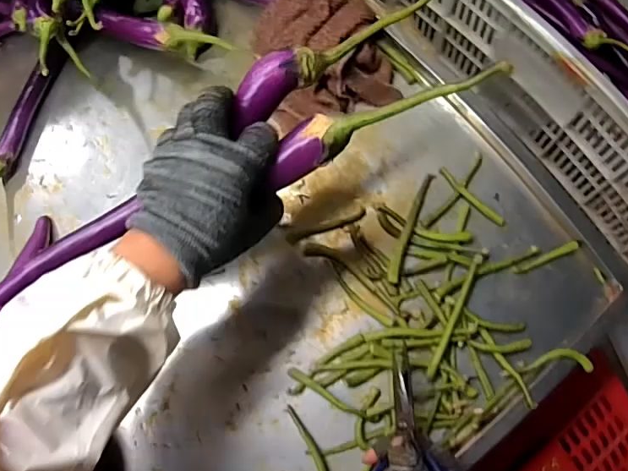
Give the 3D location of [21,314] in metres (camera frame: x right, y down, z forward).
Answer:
(-0.182, 0.047, 0.285)

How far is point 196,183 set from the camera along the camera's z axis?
1.036 feet

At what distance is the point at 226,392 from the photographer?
0.47m

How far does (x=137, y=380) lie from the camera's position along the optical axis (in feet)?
1.06

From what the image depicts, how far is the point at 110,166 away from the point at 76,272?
0.26 meters

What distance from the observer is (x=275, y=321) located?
487 millimetres

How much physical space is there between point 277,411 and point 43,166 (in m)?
0.38

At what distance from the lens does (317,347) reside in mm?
474

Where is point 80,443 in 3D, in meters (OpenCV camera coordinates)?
(-0.145, 0.128, 0.281)

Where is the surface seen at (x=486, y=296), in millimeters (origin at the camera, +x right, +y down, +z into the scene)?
(168, 57, 482)

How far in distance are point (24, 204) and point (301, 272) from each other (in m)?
0.33

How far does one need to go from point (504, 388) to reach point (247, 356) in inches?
9.67

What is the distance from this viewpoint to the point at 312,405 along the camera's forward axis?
46.1 centimetres

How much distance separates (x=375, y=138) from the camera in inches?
20.89

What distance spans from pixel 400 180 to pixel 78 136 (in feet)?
1.19

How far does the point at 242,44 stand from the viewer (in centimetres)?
55.6

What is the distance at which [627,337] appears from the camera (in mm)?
975
